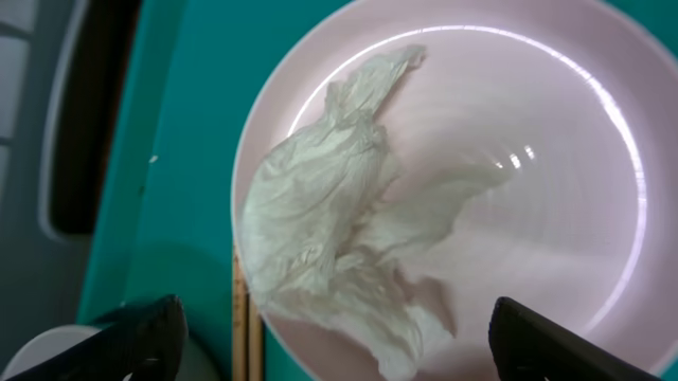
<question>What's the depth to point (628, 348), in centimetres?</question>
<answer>13.4 centimetres</answer>
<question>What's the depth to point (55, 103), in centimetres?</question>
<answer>18.6 centimetres</answer>
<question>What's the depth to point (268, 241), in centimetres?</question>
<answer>15.8 centimetres</answer>
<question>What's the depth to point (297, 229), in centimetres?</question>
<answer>15.8 centimetres</answer>
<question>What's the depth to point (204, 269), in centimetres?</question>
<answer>19.8 centimetres</answer>
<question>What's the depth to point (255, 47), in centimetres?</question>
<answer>19.6 centimetres</answer>
